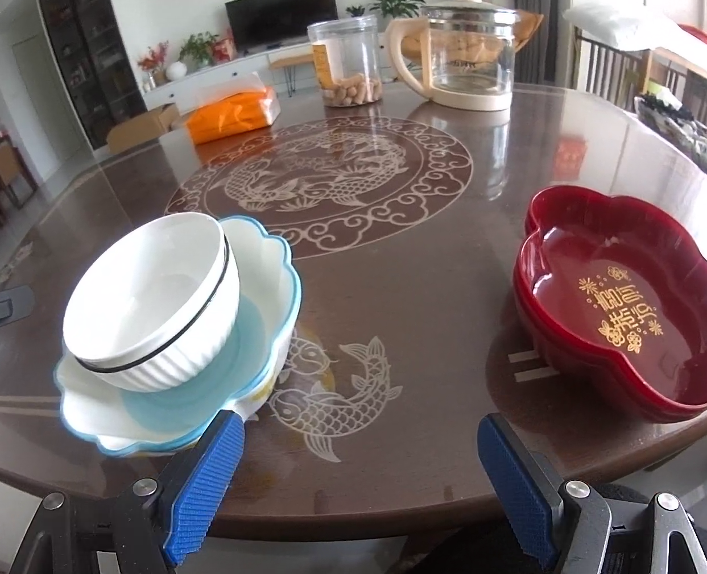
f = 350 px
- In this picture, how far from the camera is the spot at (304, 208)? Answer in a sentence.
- It's about 32.4 cm away.
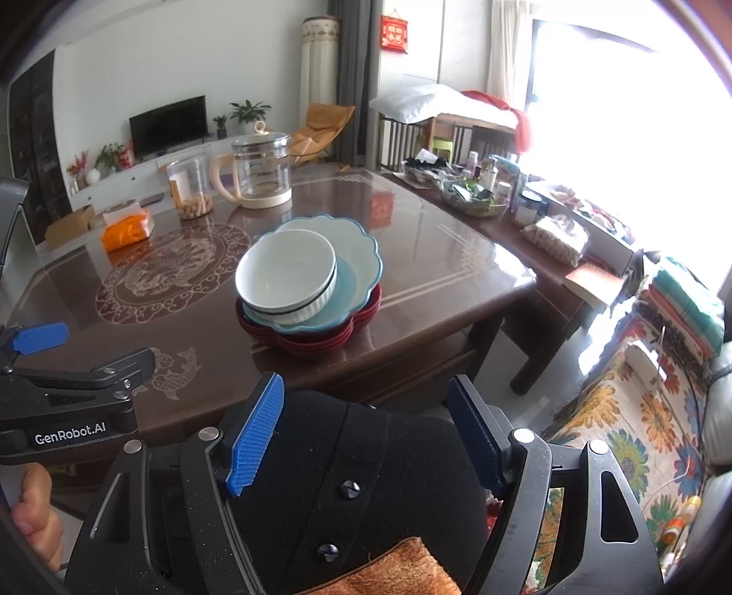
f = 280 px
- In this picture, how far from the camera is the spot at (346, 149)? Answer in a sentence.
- It's about 254.8 cm away.
